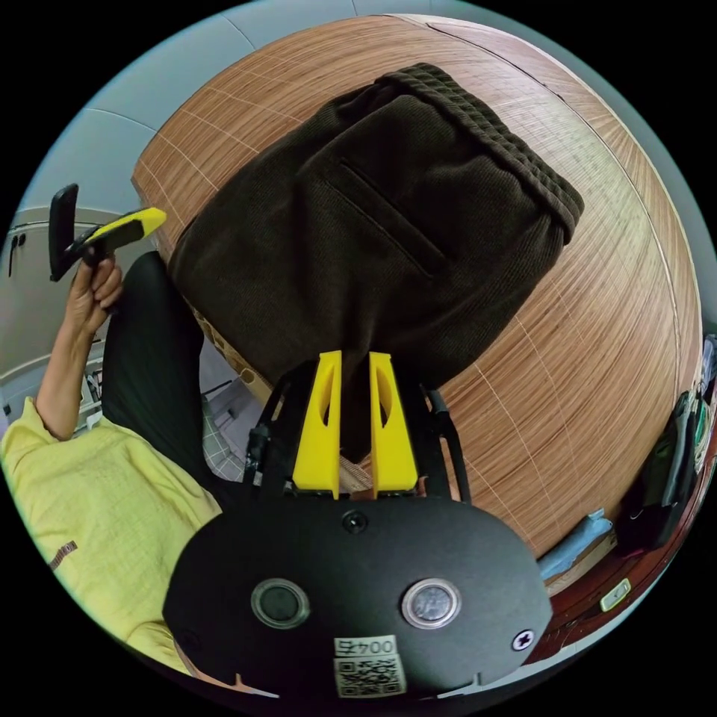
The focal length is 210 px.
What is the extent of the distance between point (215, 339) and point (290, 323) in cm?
15.1

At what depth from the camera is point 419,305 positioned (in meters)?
0.136

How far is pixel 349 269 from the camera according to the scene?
0.141 meters

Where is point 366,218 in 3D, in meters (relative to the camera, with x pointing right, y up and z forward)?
(0.004, 0.102, 0.125)

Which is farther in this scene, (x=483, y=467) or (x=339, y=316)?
(x=483, y=467)

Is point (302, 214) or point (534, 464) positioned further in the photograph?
point (534, 464)

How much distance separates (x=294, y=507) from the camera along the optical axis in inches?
1.82

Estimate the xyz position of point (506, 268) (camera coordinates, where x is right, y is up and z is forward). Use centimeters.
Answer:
(9.2, 6.0, 10.4)

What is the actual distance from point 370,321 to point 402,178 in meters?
0.107

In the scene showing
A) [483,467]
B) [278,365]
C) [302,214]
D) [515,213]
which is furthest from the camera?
[483,467]

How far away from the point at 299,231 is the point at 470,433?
0.251 meters

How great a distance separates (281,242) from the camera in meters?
0.136

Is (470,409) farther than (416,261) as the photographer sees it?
Yes

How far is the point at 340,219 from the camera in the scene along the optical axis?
127 mm

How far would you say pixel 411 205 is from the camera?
0.115 m

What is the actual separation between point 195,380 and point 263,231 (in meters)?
0.365

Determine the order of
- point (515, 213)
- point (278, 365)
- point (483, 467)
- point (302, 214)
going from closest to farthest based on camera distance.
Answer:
point (515, 213)
point (302, 214)
point (278, 365)
point (483, 467)

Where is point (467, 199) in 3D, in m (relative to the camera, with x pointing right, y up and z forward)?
(0.069, 0.105, 0.098)

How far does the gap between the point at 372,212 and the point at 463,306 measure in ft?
0.295

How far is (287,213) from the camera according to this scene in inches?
4.96

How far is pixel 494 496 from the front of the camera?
0.224 metres

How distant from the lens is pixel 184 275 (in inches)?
5.74

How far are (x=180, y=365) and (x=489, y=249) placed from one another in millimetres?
457
